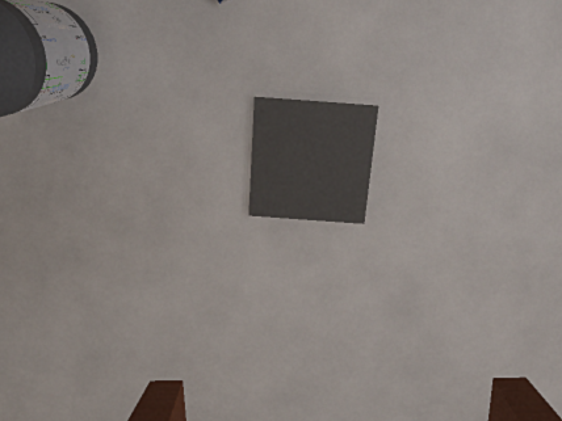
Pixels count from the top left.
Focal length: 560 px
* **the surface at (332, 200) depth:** 39.7 cm
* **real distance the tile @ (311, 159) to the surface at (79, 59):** 16.1 cm
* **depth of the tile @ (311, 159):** 38.8 cm
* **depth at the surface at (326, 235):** 41.0 cm
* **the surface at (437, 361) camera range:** 43.8 cm
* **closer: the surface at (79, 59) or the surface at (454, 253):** the surface at (79, 59)
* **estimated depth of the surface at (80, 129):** 39.2 cm
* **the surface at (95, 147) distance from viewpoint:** 39.5 cm
